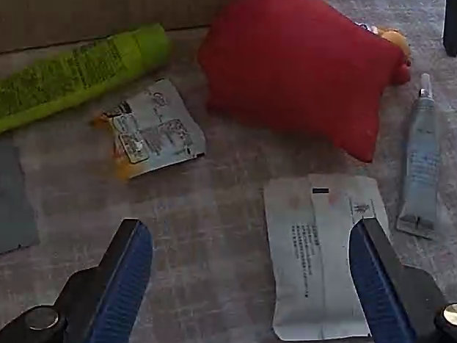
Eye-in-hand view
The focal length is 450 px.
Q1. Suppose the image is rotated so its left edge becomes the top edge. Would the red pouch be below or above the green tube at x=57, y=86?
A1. below

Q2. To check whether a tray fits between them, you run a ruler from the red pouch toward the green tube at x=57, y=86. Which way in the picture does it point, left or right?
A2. left

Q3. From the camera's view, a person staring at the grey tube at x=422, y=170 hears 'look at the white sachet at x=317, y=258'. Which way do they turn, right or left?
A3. left

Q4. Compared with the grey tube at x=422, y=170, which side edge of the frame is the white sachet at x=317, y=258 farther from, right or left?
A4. right

